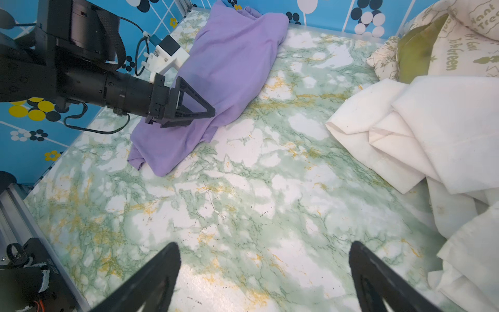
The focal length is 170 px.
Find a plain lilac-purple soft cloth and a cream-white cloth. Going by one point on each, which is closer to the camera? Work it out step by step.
Plain lilac-purple soft cloth: at (226, 68), depth ≈ 45.0 cm
Cream-white cloth: at (447, 108), depth ≈ 22.7 cm
Comparison: 22.7 < 45.0
Closer: cream-white cloth
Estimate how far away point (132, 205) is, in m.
0.364
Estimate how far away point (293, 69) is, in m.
0.414
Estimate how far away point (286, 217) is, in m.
0.291
